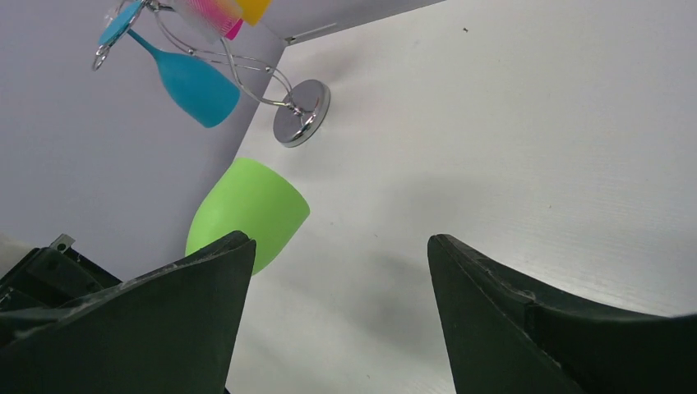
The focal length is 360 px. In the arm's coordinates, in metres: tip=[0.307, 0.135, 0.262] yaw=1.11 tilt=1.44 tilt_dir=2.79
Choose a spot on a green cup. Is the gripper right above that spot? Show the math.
Green cup: at (252, 204)
Spot straight below the gripper: (528, 326)
Offset right in the image ~ -0.125 m
Offset up in the image ~ 0.075 m
Image right, in the arm's axes = (cos(yaw), sin(yaw)) = (cos(1.11), sin(1.11)) = (0.445, 0.896)
Image up, in the arm's axes = (-sin(yaw), cos(yaw)) = (-0.896, 0.445)
Move = offset right * image right + offset up * image up = -0.125 * (0.445, 0.896) + 0.075 * (-0.896, 0.445) = (-0.123, -0.079) m
New position = tip + move = (0.307, 0.135) + (-0.123, -0.079) = (0.184, 0.056) m
Distance to move = sqrt((-0.123)**2 + (-0.079)**2) = 0.146 m
Lined up (within 0.02 m)? 0.146 >= 0.02, so no
